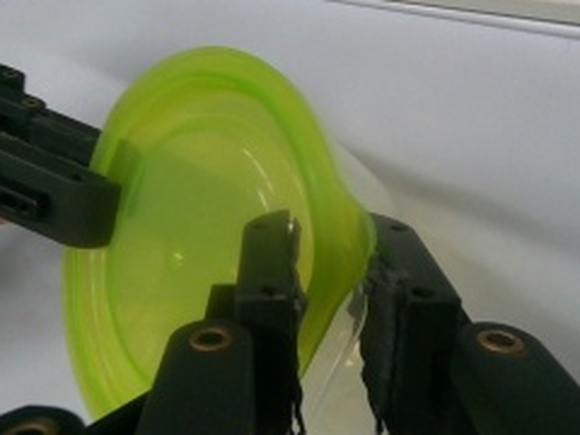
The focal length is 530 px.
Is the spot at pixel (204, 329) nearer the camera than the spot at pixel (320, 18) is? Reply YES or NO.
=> YES
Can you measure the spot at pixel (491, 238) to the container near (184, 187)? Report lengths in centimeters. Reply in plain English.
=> That's roughly 9.9 centimeters.
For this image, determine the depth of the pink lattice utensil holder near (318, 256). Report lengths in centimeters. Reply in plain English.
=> No pink lattice utensil holder in view, so I can't say.
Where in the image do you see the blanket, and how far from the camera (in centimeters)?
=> This photo doesn't show any blanket.
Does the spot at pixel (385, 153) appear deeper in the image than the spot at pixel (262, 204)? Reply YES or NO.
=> YES
